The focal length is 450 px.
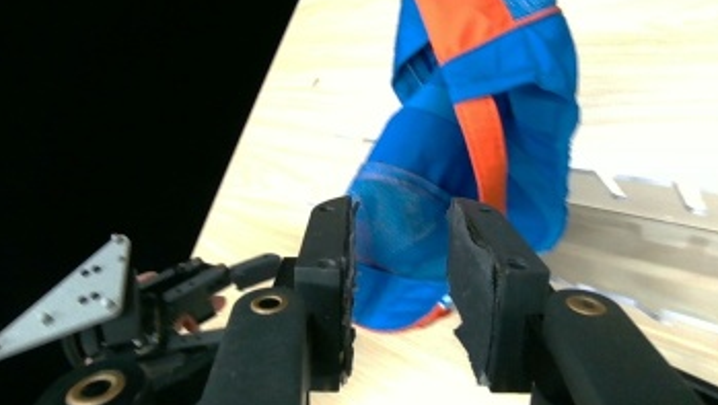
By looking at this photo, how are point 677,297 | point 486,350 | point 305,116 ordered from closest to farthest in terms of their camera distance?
point 486,350 < point 677,297 < point 305,116

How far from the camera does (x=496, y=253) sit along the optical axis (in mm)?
78

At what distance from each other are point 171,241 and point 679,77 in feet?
4.099

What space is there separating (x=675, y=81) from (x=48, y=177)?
117.1cm

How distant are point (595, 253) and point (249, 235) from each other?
37.4 centimetres

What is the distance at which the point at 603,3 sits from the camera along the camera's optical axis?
347 mm

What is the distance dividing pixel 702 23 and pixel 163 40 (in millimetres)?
1170

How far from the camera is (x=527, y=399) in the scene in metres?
0.292

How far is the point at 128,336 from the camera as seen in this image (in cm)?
27.9

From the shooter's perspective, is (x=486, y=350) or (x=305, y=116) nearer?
(x=486, y=350)

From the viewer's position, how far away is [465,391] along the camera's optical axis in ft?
1.049

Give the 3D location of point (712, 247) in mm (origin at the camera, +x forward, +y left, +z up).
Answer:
(256, -205, -26)

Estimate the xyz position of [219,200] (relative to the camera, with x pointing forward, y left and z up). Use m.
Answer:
(0.596, 0.187, 0.003)

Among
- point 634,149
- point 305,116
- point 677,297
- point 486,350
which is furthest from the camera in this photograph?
point 305,116

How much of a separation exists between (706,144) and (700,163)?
0.51 inches

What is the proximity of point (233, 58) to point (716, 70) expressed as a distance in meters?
1.244

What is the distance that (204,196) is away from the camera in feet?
4.356

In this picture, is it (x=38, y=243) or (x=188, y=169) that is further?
(x=188, y=169)

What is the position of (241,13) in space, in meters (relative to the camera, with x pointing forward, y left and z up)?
(1.313, 0.344, 0.556)

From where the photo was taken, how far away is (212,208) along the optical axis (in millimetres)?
598

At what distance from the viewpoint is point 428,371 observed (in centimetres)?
34.2

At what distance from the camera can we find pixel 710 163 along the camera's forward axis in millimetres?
270

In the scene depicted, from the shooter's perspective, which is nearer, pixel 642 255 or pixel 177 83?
pixel 642 255
